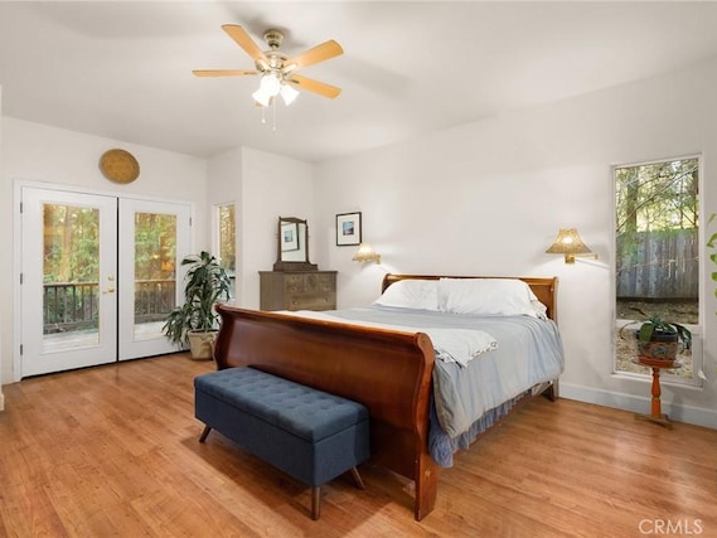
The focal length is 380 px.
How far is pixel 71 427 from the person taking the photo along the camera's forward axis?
272 centimetres

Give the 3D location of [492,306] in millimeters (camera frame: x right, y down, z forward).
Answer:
(1153, 327, 3391)

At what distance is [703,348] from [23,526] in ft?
14.3

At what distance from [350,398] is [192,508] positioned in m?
0.95

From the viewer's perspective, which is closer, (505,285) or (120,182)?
(505,285)

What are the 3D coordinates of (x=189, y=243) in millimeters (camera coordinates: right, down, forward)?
(-2323, -347, 5160)

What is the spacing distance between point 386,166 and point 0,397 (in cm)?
437

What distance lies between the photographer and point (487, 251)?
3947 mm

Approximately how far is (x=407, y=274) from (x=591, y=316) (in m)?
1.86

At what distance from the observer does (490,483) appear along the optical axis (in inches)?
85.0

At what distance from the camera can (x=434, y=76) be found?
3030 millimetres

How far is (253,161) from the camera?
4.81 metres

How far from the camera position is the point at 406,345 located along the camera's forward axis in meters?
1.90

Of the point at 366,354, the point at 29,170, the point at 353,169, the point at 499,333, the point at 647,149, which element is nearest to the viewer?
the point at 366,354

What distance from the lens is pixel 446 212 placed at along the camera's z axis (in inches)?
166

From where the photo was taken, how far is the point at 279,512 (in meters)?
1.86

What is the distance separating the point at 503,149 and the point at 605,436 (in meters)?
2.60

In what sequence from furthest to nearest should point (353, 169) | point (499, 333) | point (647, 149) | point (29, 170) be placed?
point (353, 169), point (29, 170), point (647, 149), point (499, 333)

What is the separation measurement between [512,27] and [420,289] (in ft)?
7.65

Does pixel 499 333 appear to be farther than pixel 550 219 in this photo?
No

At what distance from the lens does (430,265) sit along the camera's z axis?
14.3 ft

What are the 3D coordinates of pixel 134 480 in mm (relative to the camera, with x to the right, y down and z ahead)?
(-1256, 1182, 2089)

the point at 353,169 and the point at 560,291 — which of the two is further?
the point at 353,169
